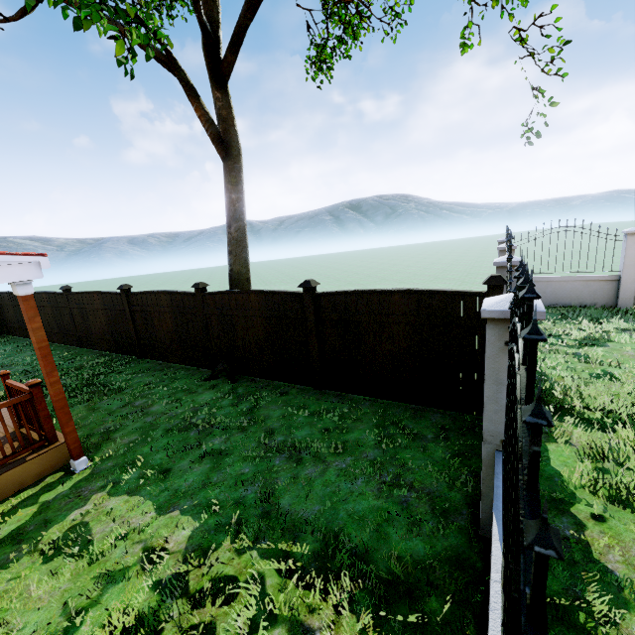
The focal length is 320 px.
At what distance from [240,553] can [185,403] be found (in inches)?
152

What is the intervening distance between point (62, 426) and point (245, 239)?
4873 millimetres

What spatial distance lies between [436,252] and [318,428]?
1546 inches

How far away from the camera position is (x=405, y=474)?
404cm

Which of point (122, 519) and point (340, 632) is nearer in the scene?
point (340, 632)

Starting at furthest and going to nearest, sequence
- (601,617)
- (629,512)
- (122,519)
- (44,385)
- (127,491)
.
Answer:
(44,385), (127,491), (122,519), (629,512), (601,617)

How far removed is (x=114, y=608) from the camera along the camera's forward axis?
9.02ft

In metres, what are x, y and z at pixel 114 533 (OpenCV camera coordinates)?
(-2.31, 2.45, 3.61)

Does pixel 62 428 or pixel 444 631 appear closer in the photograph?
pixel 444 631

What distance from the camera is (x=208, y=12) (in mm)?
6348

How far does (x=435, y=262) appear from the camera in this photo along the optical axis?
96.6 ft

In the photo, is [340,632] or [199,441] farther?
[199,441]

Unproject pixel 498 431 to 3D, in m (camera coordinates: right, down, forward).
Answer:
(1.61, 1.01, 2.82)

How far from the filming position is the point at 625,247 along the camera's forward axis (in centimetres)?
939

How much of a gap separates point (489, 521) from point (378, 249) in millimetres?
58695

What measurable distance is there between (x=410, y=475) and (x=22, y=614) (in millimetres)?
4057

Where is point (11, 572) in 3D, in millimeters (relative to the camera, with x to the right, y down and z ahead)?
(-3143, 2623, 3260)

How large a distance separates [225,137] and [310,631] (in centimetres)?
804

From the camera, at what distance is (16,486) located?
442cm

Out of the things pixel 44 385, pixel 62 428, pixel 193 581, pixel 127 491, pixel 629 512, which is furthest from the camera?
pixel 44 385

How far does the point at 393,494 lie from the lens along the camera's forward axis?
3752mm

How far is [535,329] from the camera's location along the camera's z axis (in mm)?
795

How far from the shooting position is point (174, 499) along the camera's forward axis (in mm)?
4012
